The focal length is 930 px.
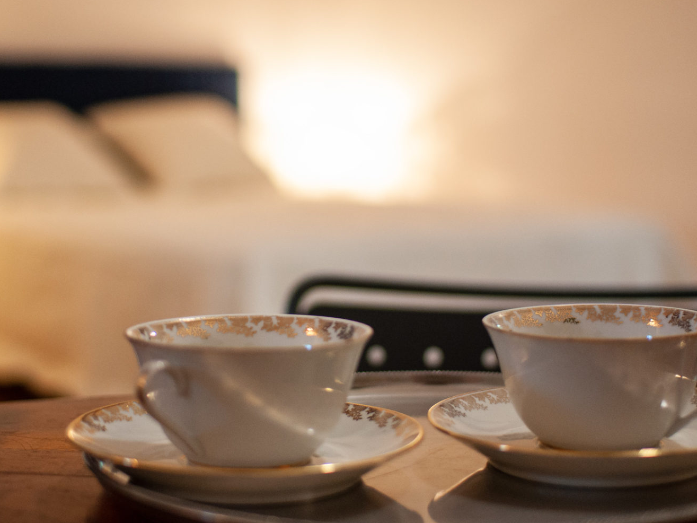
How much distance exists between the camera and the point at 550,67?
396cm

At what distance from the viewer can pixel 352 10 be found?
4.88 m

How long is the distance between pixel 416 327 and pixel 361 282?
134 mm

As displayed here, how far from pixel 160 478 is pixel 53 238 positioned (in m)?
2.31

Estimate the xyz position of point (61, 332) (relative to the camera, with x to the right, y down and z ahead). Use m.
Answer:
(-0.79, 0.19, 2.55)

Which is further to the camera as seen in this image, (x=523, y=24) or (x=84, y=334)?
(x=523, y=24)

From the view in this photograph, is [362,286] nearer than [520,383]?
No

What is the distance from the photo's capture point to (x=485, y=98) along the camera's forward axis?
14.0 feet

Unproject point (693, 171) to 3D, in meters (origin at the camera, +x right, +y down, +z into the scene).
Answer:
(1.28, -0.33, 3.50)

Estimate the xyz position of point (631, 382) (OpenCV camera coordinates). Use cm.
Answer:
(15, 6, 49)

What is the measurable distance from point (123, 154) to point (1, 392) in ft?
4.12

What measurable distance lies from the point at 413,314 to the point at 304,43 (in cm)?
394

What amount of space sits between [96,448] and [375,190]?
437 cm

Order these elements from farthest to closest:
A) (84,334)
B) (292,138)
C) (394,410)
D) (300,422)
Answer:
(292,138) → (84,334) → (394,410) → (300,422)

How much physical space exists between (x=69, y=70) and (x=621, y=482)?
12.7ft

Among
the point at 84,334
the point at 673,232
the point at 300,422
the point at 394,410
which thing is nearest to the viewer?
the point at 300,422

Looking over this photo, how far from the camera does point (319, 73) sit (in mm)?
4936

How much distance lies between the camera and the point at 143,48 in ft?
14.1

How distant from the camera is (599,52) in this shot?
376 cm

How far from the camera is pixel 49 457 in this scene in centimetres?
58

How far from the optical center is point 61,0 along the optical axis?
404 cm

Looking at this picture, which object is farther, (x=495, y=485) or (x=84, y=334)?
(x=84, y=334)

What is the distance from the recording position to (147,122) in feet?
12.6
